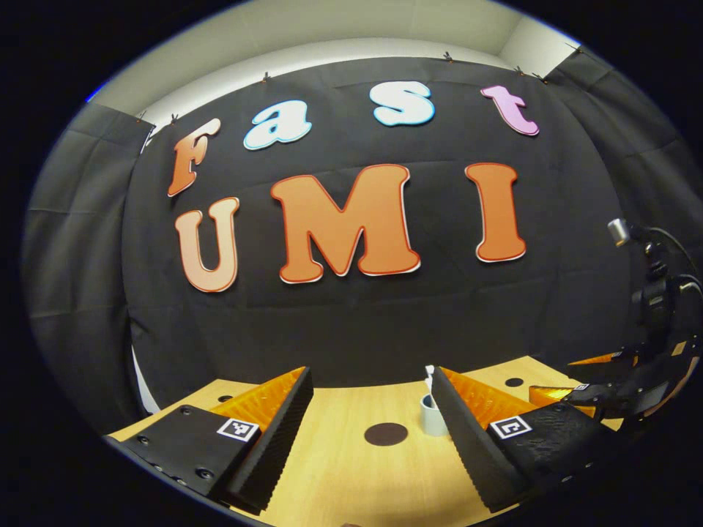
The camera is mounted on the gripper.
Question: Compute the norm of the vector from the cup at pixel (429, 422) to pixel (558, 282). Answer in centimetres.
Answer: 62.2cm

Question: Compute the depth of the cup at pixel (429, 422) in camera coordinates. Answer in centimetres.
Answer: 35.3cm

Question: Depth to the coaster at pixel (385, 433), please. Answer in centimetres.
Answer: 39.6cm

